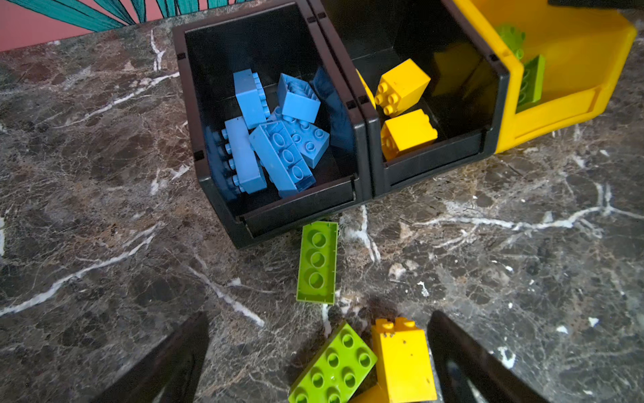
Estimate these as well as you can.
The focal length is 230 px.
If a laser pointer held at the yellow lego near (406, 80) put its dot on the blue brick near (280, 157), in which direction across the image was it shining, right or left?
left
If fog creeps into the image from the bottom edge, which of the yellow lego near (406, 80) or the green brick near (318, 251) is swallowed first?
the green brick
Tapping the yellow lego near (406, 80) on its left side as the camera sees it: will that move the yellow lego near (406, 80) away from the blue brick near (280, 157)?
yes
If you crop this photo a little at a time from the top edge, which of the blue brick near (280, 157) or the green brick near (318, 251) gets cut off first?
the blue brick
